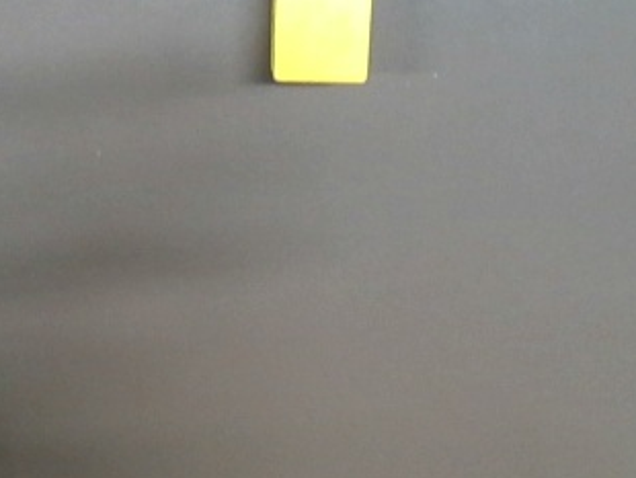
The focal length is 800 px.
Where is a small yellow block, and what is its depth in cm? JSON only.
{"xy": [321, 21], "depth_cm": 42.4}
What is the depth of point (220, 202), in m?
0.494
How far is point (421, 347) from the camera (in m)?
0.520
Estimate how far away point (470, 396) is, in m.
0.530
